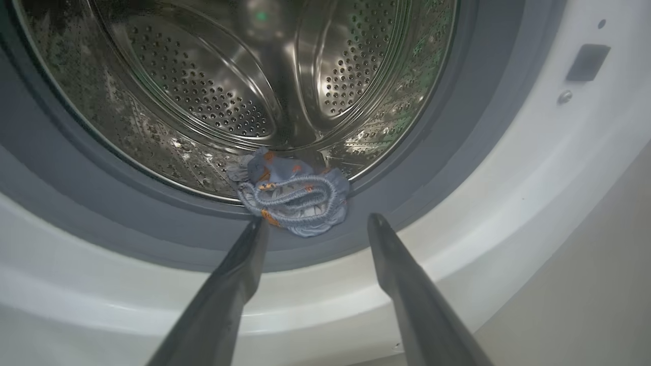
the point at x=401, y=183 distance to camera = 21.0 centimetres.
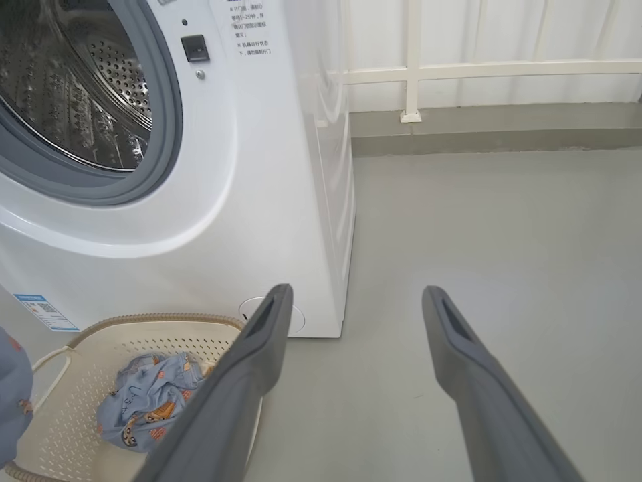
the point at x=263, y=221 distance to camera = 40.3 centimetres.
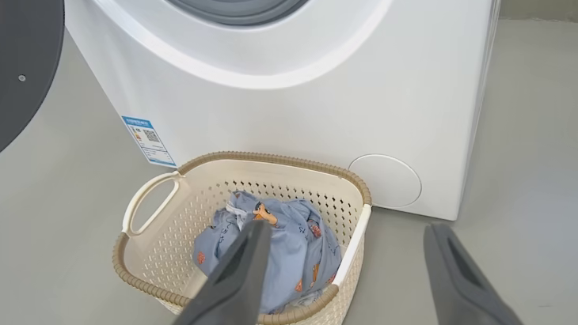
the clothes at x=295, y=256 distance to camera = 44.3 centimetres.
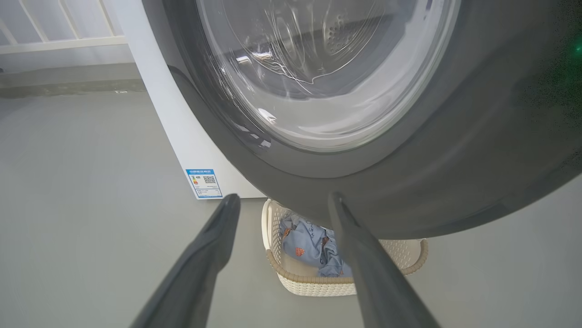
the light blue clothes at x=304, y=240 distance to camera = 44.5 centimetres.
